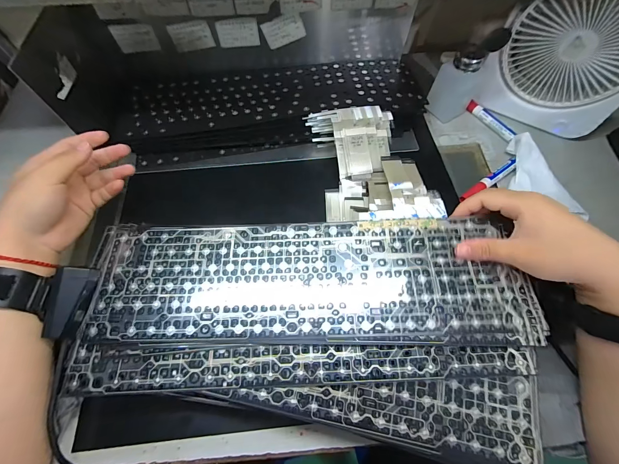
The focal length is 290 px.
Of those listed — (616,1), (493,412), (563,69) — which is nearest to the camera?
(493,412)

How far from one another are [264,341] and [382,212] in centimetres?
18.4

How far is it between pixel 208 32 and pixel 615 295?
0.566m

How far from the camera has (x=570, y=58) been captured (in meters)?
0.389

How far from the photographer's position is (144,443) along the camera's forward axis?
0.944ft

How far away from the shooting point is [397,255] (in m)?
0.302

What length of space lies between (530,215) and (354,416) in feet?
0.792

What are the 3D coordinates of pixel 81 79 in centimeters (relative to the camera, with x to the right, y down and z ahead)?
(-30.0, -20.0, 37.9)

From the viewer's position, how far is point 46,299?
0.283 metres

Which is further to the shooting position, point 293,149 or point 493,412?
point 293,149

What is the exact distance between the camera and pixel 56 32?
349mm

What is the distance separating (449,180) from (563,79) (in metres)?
0.209

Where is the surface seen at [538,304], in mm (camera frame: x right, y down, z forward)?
(220, 70, 277)

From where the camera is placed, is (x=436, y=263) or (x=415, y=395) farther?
(x=436, y=263)

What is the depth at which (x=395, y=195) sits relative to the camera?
1.105ft

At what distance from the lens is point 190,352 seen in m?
0.277

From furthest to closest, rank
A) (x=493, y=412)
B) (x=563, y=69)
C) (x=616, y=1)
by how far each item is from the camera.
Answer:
(x=563, y=69) > (x=616, y=1) > (x=493, y=412)

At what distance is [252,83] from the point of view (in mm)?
470

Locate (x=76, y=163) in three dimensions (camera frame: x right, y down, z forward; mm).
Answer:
(-246, -72, 305)

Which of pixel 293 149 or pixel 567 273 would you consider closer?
pixel 567 273

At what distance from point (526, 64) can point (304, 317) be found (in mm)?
503

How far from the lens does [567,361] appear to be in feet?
1.040

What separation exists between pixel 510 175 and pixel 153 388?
1.733 ft
